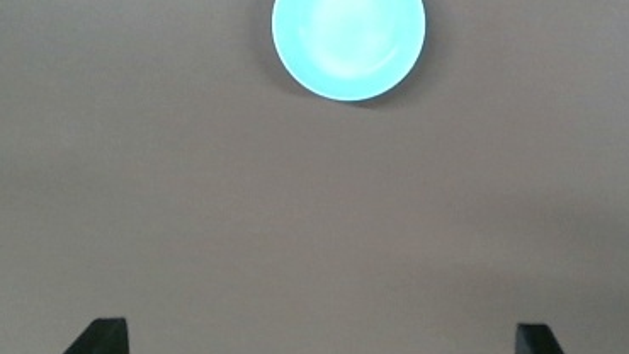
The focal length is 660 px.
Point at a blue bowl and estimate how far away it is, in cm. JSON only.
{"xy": [345, 9], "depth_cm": 55.2}
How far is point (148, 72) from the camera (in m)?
0.569
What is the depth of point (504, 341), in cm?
58.8
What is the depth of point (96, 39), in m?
0.567
